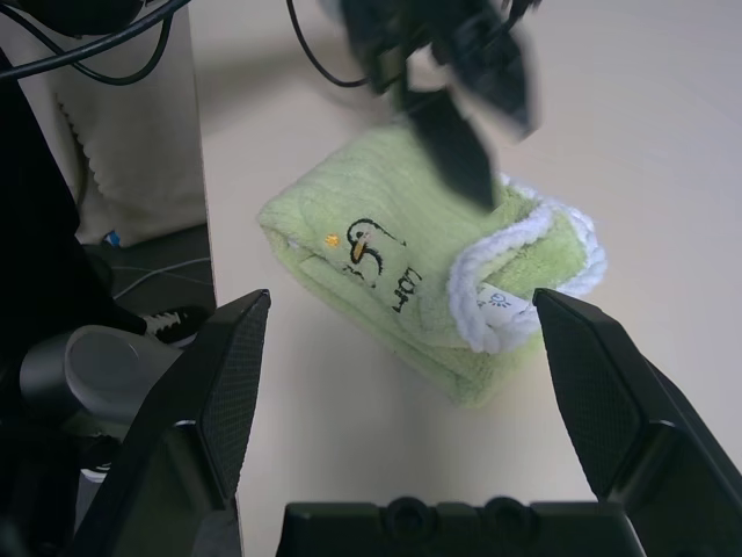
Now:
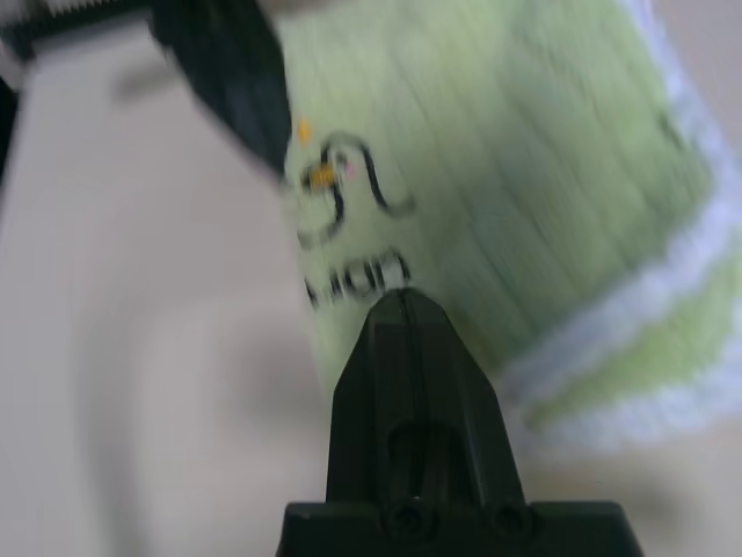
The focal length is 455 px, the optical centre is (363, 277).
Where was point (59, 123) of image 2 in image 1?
[243, 186]
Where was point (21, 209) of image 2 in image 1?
[234, 232]
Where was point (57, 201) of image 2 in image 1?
[256, 226]
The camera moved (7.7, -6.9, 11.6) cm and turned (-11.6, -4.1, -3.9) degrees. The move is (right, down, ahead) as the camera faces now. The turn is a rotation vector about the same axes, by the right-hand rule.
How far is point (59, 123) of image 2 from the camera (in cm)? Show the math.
In image 1: (243, 186)
Lens distortion: small
Without the rotation = (243, 186) rotated by (11.6, 4.1, 3.9) degrees = (281, 80)
Parallax in x = 281 − 59 = 222 px
Pixels from centre = 281 − 363 = -82 px
Depth = (focal length × move right − pixels from centre × move ahead) / parallax = (455 × 7.7 − (-82) × 11.6) / 222 = (3503.5 − (-951.2)) / 222 = 4454.7 / 222 = 20.1 cm
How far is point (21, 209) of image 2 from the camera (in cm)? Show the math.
In image 1: (234, 232)
Lens distortion: small
Without the rotation = (234, 232) rotated by (11.6, 4.1, 3.9) degrees = (270, 129)
Parallax in x = 270 − 21 = 249 px
Pixels from centre = 270 − 363 = -93 px
Depth = (focal length × move right − pixels from centre × move ahead) / parallax = (455 × 7.7 − (-93) × 11.6) / 249 = (3503.5 − (-1078.8)) / 249 = 4582.3 / 249 = 18.4 cm
